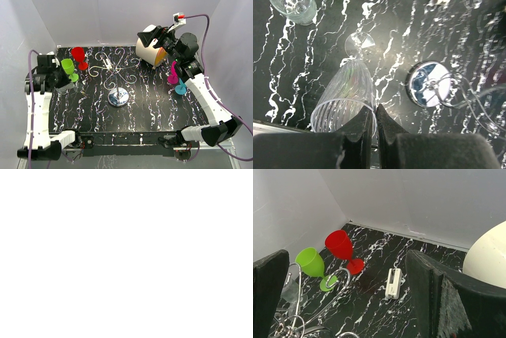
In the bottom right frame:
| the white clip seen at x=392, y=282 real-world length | 101 millimetres |
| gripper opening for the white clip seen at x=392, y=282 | 44 millimetres |
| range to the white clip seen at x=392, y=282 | 642 millimetres |
